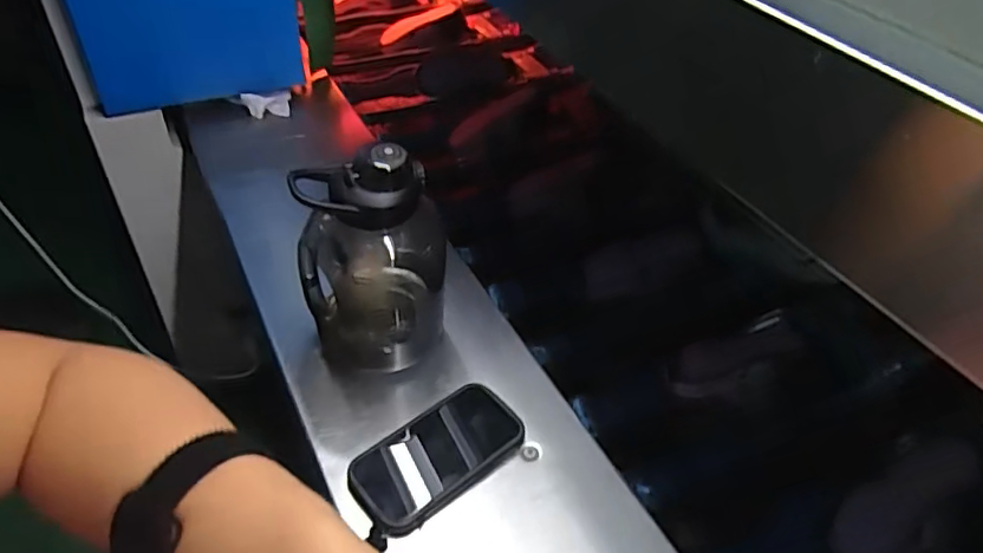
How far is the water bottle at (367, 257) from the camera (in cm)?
61.7
